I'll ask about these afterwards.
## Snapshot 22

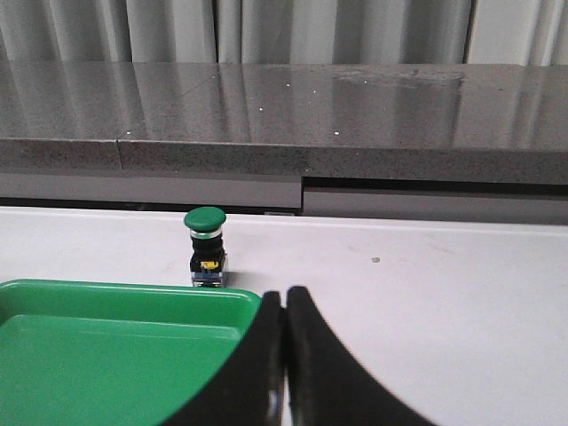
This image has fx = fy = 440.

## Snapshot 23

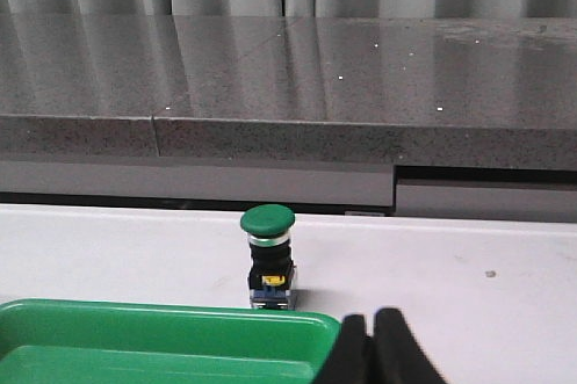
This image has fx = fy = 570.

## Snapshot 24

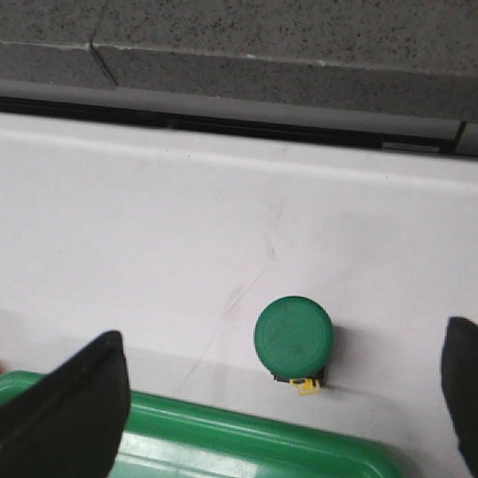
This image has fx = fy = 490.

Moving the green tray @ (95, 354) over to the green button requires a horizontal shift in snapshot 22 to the right.
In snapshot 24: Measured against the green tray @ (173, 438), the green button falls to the right in the image.
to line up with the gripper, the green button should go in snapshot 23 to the right.
